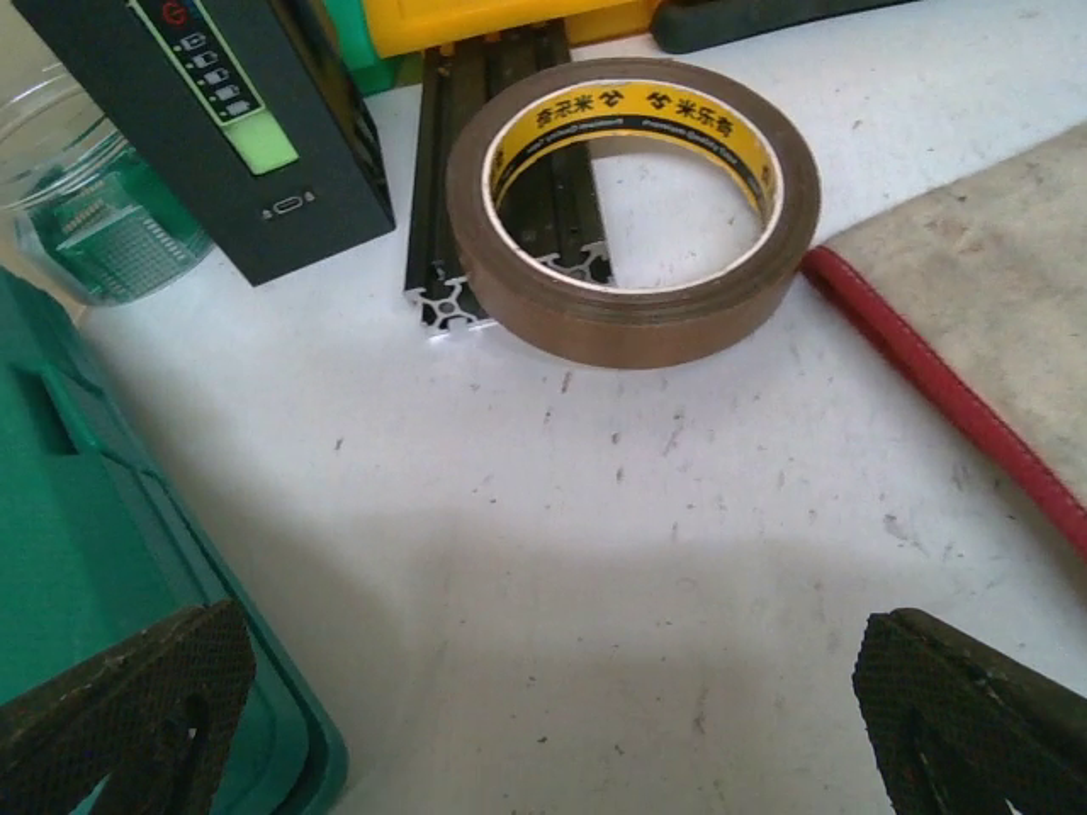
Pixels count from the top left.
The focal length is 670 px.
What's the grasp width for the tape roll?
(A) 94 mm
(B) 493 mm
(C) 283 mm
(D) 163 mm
(A) 94 mm
